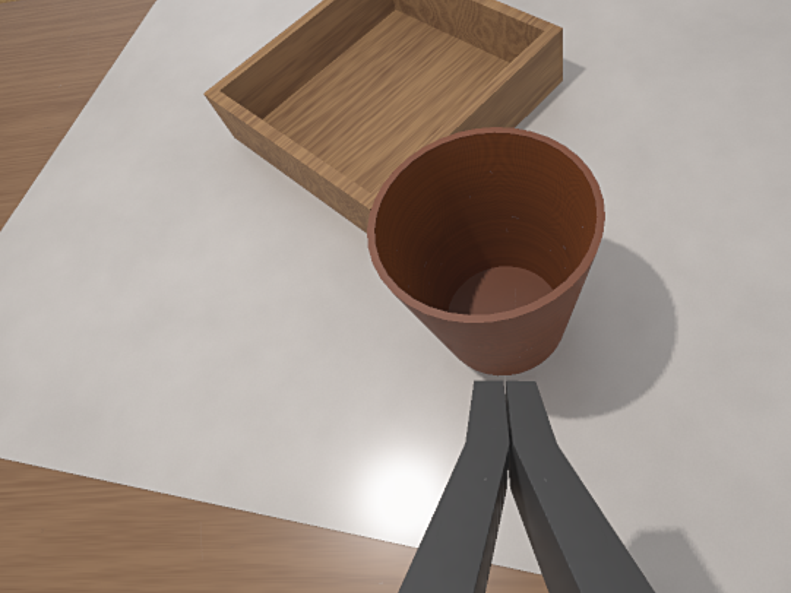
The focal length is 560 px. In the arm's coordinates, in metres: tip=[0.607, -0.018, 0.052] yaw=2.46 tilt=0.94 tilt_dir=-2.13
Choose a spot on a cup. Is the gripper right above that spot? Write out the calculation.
Cup: pixel (489, 243)
Spot straight below the gripper: (528, 486)
Error right in the picture ≈ -0.015 m
Error up in the picture ≈ 0.115 m
Picture right, in the arm's axes = (cos(yaw), sin(yaw)) = (cos(2.46), sin(2.46)) = (-0.777, 0.630)
Picture up, in the arm's axes = (-sin(yaw), cos(yaw)) = (-0.630, -0.777)
Move = error right · picture right + error up · picture up = -0.015 · (-0.777, 0.630) + 0.115 · (-0.630, -0.777) = (-0.061, -0.099) m
Goal = tip + move = (0.607, -0.018) + (-0.061, -0.099) = (0.546, -0.117) m
Length of the move = √((-0.061)² + (-0.099)²) = 0.116 m
Lined up (within 0.02 m)? 0.116 ≥ 0.02, so no
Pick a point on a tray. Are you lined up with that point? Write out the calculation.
Tray: pixel (385, 81)
Spot straight below the gripper: (528, 486)
Error right in the picture ≈ -0.088 m
Error up in the picture ≈ 0.269 m
Picture right, in the arm's axes = (cos(yaw), sin(yaw)) = (cos(2.46), sin(2.46)) = (-0.777, 0.630)
Picture up, in the arm's axes = (-sin(yaw), cos(yaw)) = (-0.630, -0.777)
Move = error right · picture right + error up · picture up = -0.088 · (-0.777, 0.630) + 0.269 · (-0.630, -0.777) = (-0.101, -0.264) m
Goal = tip + move = (0.607, -0.018) + (-0.101, -0.264) = (0.506, -0.282) m
Length of the move = √((-0.101)² + (-0.264)²) = 0.283 m
Lined up (within 0.02 m)? 0.283 ≥ 0.02, so no
